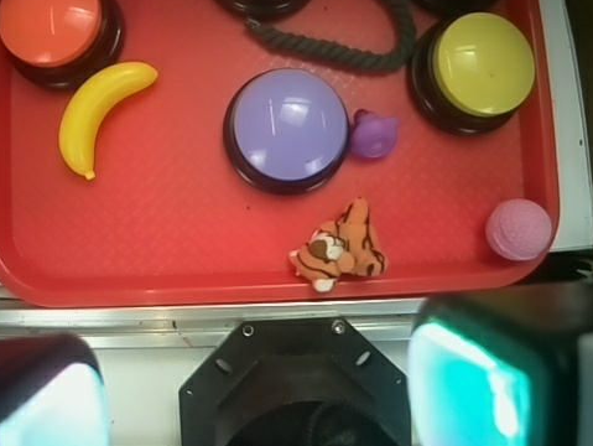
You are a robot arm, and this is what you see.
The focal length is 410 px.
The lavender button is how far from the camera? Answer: 24.9 cm
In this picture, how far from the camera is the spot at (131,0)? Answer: 27.6 cm
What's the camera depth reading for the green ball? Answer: No green ball in view, so I can't say.
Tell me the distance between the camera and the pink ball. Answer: 27.1 cm
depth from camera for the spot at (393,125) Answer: 26.5 cm
